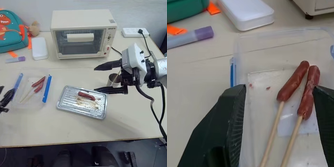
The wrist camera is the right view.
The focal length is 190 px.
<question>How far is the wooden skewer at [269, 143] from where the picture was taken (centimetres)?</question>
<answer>Roughly 22 centimetres.</answer>
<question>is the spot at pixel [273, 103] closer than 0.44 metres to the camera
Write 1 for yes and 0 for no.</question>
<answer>1</answer>
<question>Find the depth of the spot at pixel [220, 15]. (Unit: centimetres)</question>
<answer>Close to 48 centimetres.</answer>
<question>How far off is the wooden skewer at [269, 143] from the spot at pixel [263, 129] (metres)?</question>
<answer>Best guess: 0.02 metres.</answer>
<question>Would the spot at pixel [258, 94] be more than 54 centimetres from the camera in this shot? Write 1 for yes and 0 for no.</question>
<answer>0</answer>
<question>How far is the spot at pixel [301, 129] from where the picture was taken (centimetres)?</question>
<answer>Roughly 22 centimetres.</answer>
